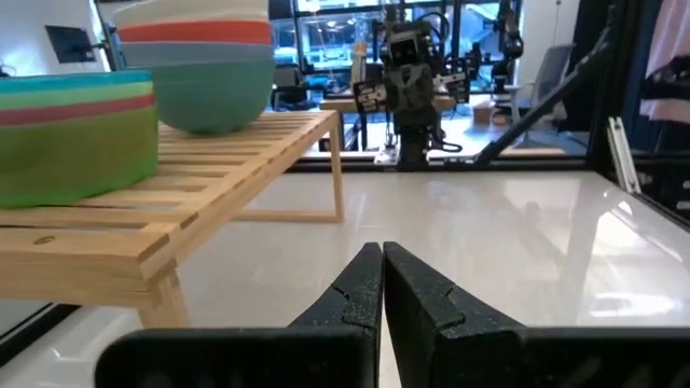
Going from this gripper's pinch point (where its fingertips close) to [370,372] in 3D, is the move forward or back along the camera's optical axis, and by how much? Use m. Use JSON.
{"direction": "back", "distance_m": 0.071}

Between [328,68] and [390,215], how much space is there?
327.0 centimetres

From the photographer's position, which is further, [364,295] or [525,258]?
[525,258]

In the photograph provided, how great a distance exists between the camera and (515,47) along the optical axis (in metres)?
1.58

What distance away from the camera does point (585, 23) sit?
8.364ft

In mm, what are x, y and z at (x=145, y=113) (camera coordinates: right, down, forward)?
(-135, -55, 231)

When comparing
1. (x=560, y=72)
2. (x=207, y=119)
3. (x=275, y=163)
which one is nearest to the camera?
(x=275, y=163)

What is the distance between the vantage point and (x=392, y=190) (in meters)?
0.71

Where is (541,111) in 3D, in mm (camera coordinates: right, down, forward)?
(404, -178, 724)

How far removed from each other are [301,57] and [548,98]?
3.26m

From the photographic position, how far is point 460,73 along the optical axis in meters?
0.55

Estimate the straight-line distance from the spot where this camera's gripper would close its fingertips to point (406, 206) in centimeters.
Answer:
53.0

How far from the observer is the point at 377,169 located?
2.725 feet

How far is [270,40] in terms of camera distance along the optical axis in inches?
14.40

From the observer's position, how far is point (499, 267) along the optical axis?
43.3cm

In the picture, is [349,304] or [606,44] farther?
[606,44]

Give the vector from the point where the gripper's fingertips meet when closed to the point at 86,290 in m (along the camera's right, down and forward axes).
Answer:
(-0.132, 0.025, 0.051)

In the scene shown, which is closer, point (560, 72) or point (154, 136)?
point (154, 136)

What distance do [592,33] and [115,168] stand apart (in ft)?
10.61

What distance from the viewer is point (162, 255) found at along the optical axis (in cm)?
16.6

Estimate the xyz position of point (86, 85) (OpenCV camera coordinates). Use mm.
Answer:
(-148, -63, 196)

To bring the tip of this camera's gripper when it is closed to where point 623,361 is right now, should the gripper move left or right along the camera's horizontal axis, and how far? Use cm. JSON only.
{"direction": "right", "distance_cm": 1.8}

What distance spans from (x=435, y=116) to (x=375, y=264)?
69.3 cm

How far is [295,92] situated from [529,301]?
338.5 centimetres

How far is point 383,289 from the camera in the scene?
8.9cm

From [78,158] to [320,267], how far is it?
0.30 metres

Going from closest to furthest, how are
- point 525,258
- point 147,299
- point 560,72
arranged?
point 147,299 < point 525,258 < point 560,72
